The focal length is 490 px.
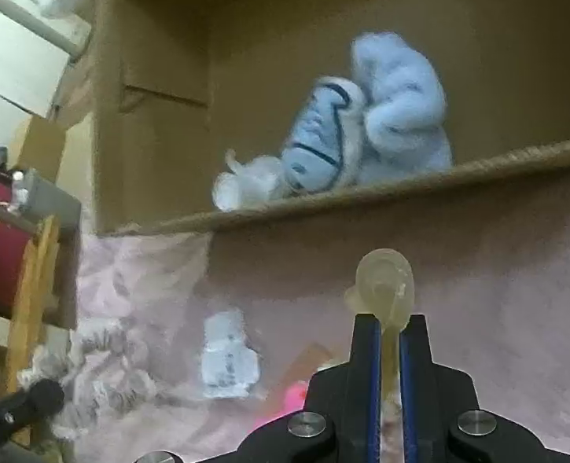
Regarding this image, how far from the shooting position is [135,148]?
31.2cm

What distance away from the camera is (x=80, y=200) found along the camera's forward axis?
1.836 meters

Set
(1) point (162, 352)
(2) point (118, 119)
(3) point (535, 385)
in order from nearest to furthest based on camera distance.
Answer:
(3) point (535, 385)
(2) point (118, 119)
(1) point (162, 352)

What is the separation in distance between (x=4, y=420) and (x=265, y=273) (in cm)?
18.2

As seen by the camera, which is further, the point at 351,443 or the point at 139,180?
the point at 139,180

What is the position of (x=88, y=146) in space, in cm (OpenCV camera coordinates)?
(-87.7, -35.3, 198.5)

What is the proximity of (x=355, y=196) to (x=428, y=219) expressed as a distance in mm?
68

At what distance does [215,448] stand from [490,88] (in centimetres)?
26.4

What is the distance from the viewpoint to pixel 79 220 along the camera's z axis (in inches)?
69.43

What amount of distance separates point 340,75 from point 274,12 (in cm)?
8.4

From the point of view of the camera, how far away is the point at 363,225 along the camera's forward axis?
0.264 metres

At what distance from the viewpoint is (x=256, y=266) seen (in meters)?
0.307

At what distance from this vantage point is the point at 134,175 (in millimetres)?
310

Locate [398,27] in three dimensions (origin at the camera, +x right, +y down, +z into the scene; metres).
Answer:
(0.064, -0.122, 0.265)

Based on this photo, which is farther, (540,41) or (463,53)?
(463,53)

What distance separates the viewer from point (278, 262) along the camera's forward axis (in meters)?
0.296

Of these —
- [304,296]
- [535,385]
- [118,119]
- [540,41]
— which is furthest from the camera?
[118,119]

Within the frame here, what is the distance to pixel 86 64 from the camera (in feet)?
8.277

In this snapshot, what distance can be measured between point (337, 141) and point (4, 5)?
9.700 ft

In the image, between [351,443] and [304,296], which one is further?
[304,296]

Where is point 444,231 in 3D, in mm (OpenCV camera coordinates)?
(78, 0, 230)

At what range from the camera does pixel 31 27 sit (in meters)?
2.462

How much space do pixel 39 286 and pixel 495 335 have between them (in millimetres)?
1606
